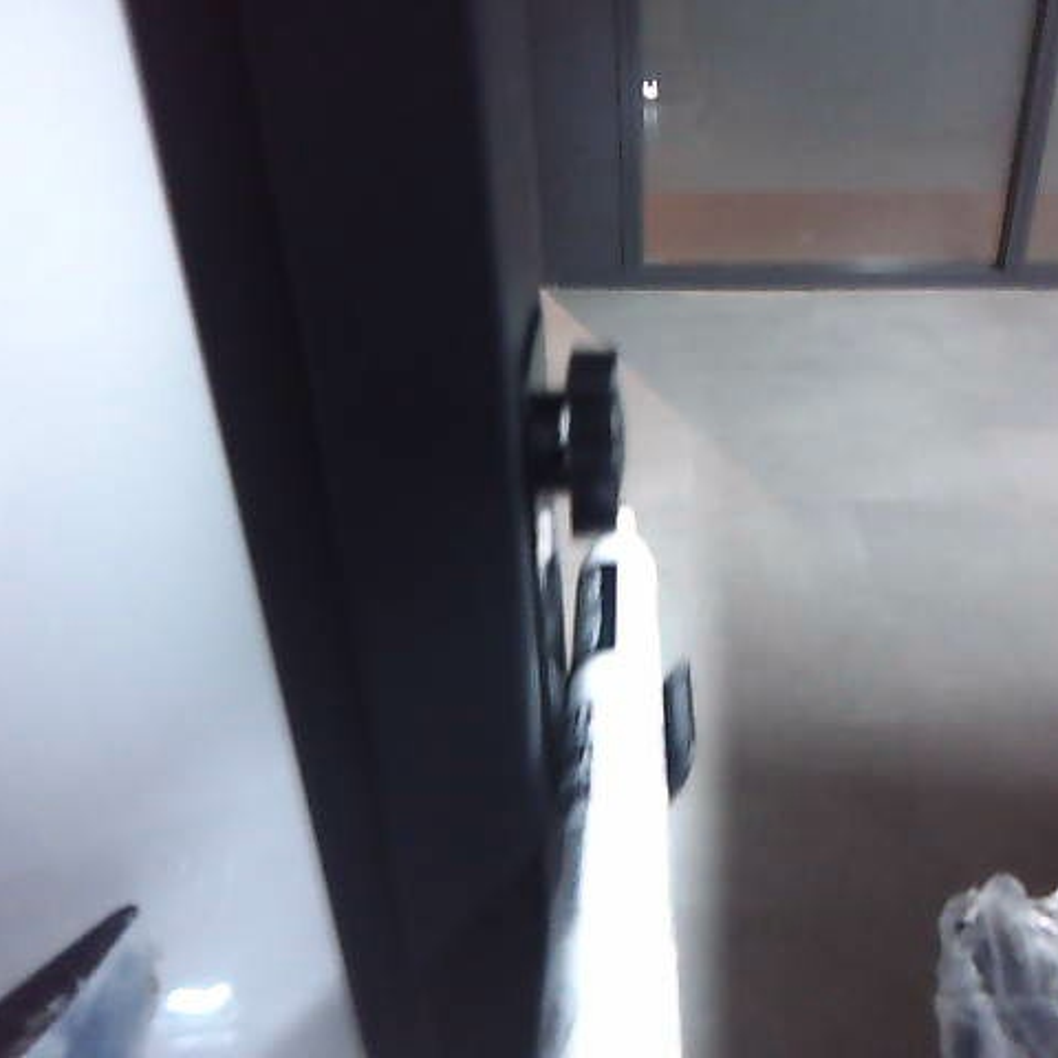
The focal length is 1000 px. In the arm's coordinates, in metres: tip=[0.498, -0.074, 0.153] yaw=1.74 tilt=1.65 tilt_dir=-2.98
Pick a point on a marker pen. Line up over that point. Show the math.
Marker pen: at (620, 772)
Spot straight below the gripper: (553, 1024)
Gap right in the image ≈ 0.006 m
Gap up in the image ≈ 0.035 m
Image right, in the arm's axes = (cos(yaw), sin(yaw)) = (cos(1.74), sin(1.74)) = (-0.168, 0.986)
Image up, in the arm's axes = (-sin(yaw), cos(yaw)) = (-0.986, -0.168)
Move = gap right × image right + gap up × image up = 0.006 × (-0.168, 0.986) + 0.035 × (-0.986, -0.168) = (-0.036, 0.000) m
New position = tip + move = (0.498, -0.074) + (-0.036, 0.000) = (0.462, -0.074) m
Length of the move = √((-0.036)² + 0.000²) = 0.036 m
Lined up to begin with (within 0.02 m)? 0.036 ≥ 0.02, so no
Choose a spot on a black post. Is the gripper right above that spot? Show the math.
Black post: at (364, 505)
Spot straight below the gripper: (553, 1024)
Gap right in the image ≈ -0.021 m
Gap up in the image ≈ 0.028 m
Image right, in the arm's axes = (cos(yaw), sin(yaw)) = (cos(1.74), sin(1.74)) = (-0.168, 0.986)
Image up, in the arm's axes = (-sin(yaw), cos(yaw)) = (-0.986, -0.168)
Move = gap right × image right + gap up × image up = -0.021 × (-0.168, 0.986) + 0.028 × (-0.986, -0.168) = (-0.024, -0.025) m
New position = tip + move = (0.498, -0.074) + (-0.024, -0.025) = (0.474, -0.099) m
Length of the move = √((-0.024)² + (-0.025)²) = 0.035 m
Lined up (within 0.02 m)? 0.035 ≥ 0.02, so no
